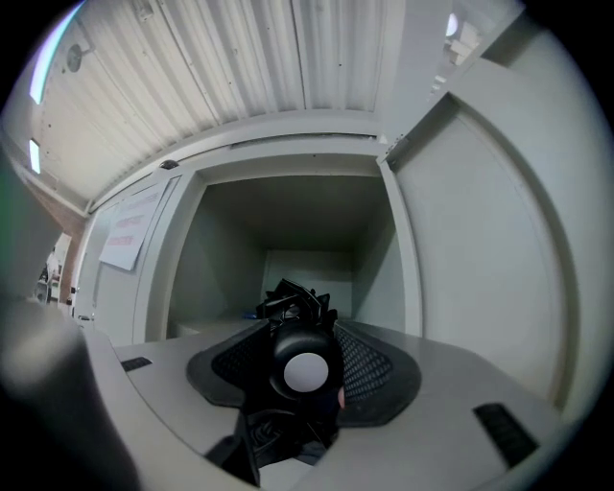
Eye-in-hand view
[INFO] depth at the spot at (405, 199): 118 millimetres
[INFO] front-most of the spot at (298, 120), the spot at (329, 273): the spot at (329, 273)
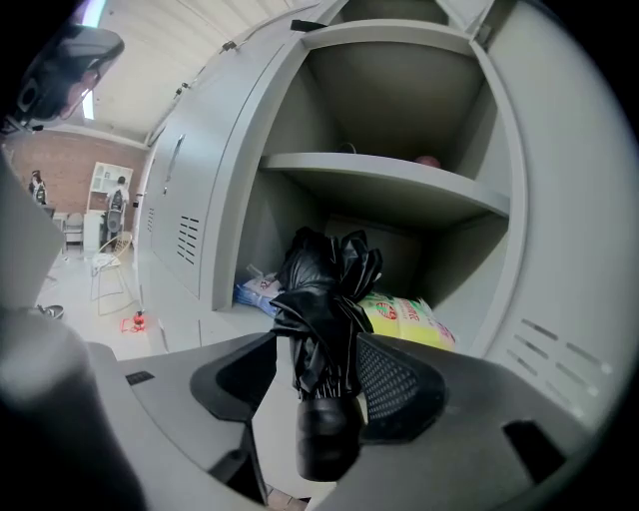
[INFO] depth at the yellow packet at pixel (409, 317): 164 millimetres
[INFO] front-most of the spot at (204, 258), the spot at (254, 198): the spot at (204, 258)
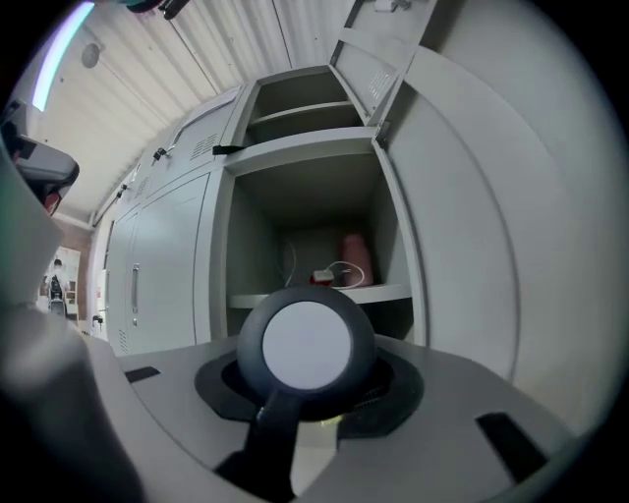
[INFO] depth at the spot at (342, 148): 199 millimetres
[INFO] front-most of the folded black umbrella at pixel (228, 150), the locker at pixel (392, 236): the folded black umbrella
